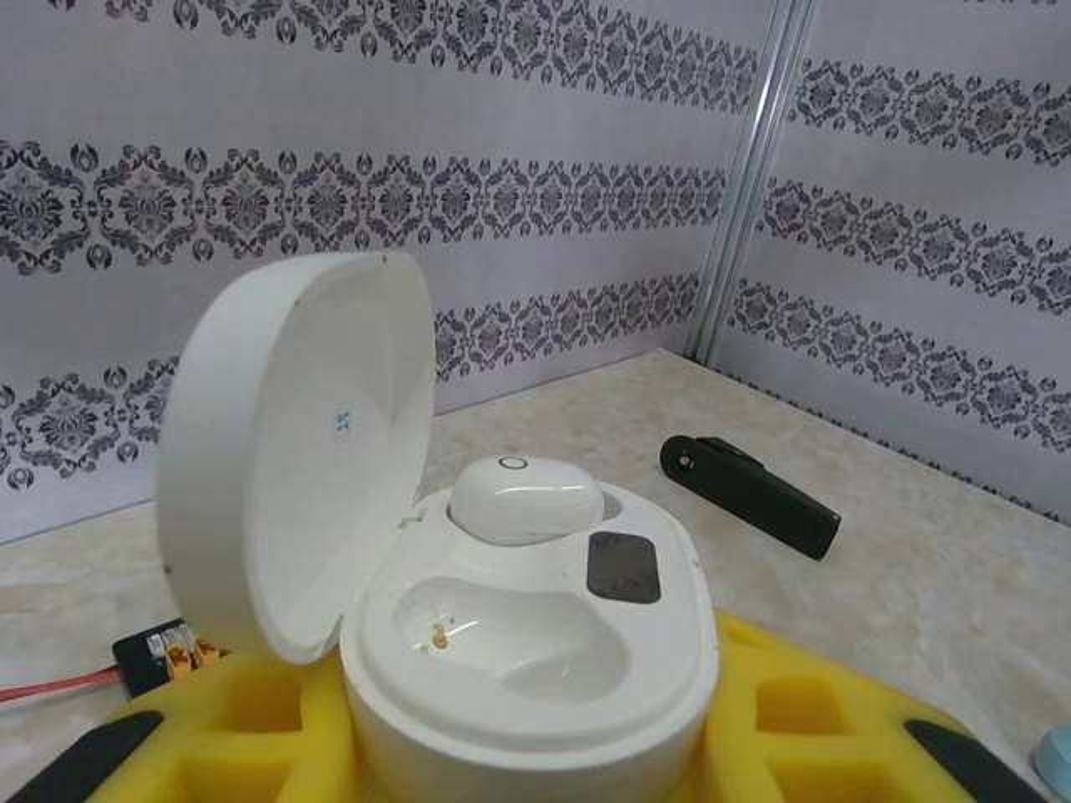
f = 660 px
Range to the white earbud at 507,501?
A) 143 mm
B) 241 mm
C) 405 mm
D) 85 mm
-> D
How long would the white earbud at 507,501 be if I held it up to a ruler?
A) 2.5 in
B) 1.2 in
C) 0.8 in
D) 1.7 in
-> C
